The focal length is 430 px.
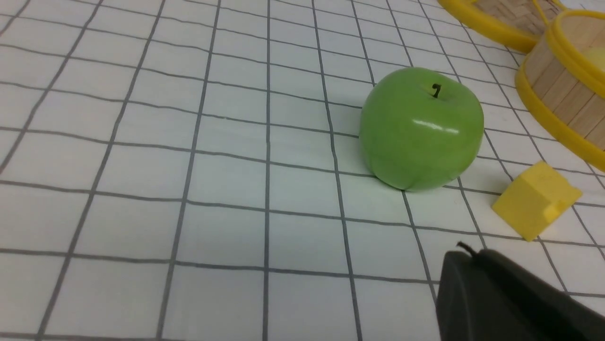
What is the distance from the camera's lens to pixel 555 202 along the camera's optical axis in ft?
0.907

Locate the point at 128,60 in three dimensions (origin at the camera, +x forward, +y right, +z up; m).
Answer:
(0.319, -0.131, 0.085)

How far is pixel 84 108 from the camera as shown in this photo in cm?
27.5

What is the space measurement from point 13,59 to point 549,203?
36.7 cm

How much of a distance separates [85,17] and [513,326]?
37.1 cm

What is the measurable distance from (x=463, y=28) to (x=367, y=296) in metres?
0.406

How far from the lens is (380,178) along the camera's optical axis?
292 mm

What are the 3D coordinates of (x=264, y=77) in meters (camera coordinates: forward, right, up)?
(0.347, -0.033, 0.080)

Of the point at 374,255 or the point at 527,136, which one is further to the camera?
the point at 527,136

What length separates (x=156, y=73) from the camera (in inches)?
12.46

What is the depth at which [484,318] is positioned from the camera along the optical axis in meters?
0.087

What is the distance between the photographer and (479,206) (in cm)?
30.7

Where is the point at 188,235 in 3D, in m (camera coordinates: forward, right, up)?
(0.231, -0.063, -0.032)

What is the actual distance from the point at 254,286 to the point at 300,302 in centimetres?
2.6

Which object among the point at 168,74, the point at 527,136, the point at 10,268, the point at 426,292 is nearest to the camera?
the point at 10,268

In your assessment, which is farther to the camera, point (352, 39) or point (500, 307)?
point (352, 39)

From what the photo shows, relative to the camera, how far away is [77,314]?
0.623ft

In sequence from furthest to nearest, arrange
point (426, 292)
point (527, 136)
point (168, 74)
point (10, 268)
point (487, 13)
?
1. point (487, 13)
2. point (527, 136)
3. point (168, 74)
4. point (426, 292)
5. point (10, 268)

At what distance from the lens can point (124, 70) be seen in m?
0.310

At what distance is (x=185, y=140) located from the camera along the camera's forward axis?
0.278 meters

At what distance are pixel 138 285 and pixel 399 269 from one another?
0.143 metres

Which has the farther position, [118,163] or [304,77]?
[304,77]

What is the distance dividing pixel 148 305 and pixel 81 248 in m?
0.046
